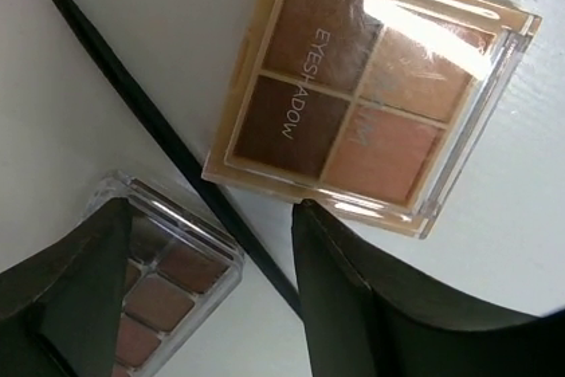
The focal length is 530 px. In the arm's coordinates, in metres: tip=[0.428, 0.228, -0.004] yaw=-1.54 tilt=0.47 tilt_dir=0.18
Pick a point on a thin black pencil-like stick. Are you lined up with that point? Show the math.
Thin black pencil-like stick: at (81, 24)
Spot straight below the gripper: (213, 191)
Gap right in the picture ≈ -0.034 m
Gap up in the picture ≈ 0.050 m
Picture right, in the arm's axes = (cos(yaw), sin(yaw)) = (cos(-1.54), sin(-1.54)) = (0.031, -1.000)
Picture up, in the arm's axes = (-sin(yaw), cos(yaw)) = (1.000, 0.031)
Move = gap right × picture right + gap up × picture up = -0.034 × (0.031, -1.000) + 0.050 × (1.000, 0.031) = (0.049, 0.036) m
New position = tip + move = (0.428, 0.228) + (0.049, 0.036) = (0.477, 0.264) m
Distance to move = √(0.049² + 0.036²) = 0.061 m
Lined up (within 0.02 m)? 0.061 ≥ 0.02, so no
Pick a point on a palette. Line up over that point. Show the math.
Palette: at (373, 71)
Spot straight below the gripper: (213, 191)
Gap right in the picture ≈ 0.043 m
Gap up in the picture ≈ 0.039 m
Picture right, in the arm's axes = (cos(yaw), sin(yaw)) = (cos(-1.54), sin(-1.54)) = (0.031, -1.000)
Picture up, in the arm's axes = (-sin(yaw), cos(yaw)) = (1.000, 0.031)
Move = gap right × picture right + gap up × picture up = 0.043 × (0.031, -1.000) + 0.039 × (1.000, 0.031) = (0.040, -0.042) m
New position = tip + move = (0.428, 0.228) + (0.040, -0.042) = (0.468, 0.186) m
Distance to move = √(0.040² + (-0.042)²) = 0.058 m
Lined up before the move (within 0.02 m)? 0.058 ≥ 0.02, so no
